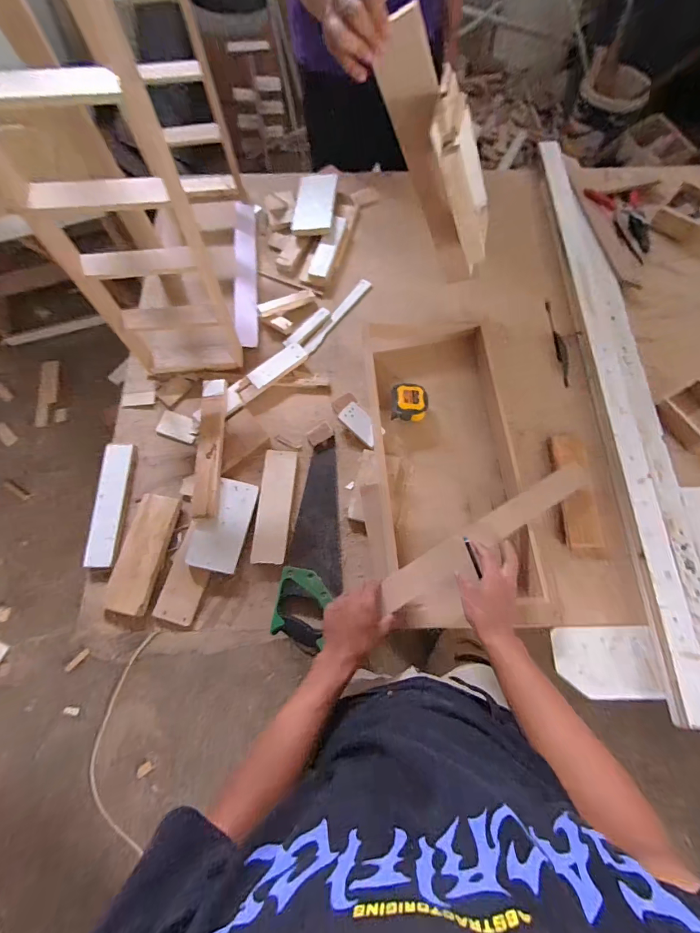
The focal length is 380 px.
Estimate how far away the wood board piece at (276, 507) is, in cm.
76.5
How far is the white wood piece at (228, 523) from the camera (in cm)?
73.7
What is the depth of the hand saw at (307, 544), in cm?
74.2
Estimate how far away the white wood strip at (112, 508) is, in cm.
75.5
